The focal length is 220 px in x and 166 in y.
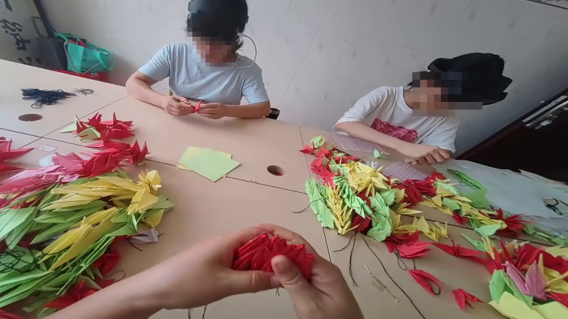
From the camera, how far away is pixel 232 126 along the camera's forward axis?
810 mm

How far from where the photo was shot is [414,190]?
2.595ft

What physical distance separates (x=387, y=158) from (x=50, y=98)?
1.223 meters

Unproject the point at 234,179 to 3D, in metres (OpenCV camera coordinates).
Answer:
(-0.125, 0.067, 0.542)

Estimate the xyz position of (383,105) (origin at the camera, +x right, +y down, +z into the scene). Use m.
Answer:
(0.390, -0.294, 1.029)

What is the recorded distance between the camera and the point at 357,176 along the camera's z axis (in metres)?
0.655

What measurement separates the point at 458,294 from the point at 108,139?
0.864 metres

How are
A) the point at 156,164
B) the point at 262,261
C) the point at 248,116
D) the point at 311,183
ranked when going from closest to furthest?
the point at 262,261 < the point at 156,164 < the point at 311,183 < the point at 248,116

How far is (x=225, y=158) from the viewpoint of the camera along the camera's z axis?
0.598 m

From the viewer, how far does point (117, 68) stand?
149.8cm

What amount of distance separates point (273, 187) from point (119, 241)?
366 millimetres

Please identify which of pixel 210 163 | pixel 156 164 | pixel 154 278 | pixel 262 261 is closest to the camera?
pixel 154 278

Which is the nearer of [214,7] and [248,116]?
[214,7]

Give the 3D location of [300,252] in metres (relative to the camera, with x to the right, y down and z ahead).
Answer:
(0.012, 0.107, 0.201)

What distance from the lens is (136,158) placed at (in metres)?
0.445

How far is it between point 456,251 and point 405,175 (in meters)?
0.363

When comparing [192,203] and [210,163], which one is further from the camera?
[210,163]

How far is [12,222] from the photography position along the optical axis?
0.684 feet

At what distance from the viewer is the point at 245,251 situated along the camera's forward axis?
7.87 inches

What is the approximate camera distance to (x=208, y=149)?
603 millimetres

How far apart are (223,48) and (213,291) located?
0.948 m

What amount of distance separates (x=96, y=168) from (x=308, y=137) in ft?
2.435

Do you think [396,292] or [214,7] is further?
[214,7]
